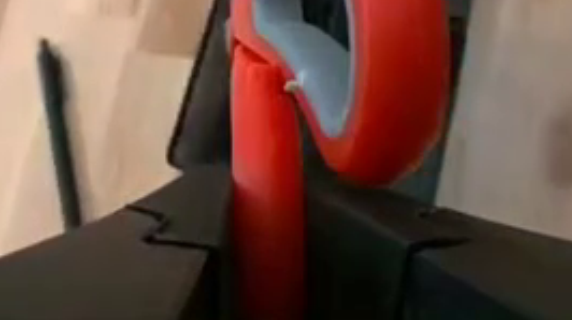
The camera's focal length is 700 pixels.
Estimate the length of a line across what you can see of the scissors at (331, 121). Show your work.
Real span ≈ 2.9 cm
Endpoints: (232, 123), (444, 120)
Span in the image = sqrt((444 - 232)^2 + (123 - 120)^2) = 212 px
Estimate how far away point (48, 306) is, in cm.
4.7
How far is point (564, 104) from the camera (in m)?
0.340
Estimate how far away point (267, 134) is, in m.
0.097
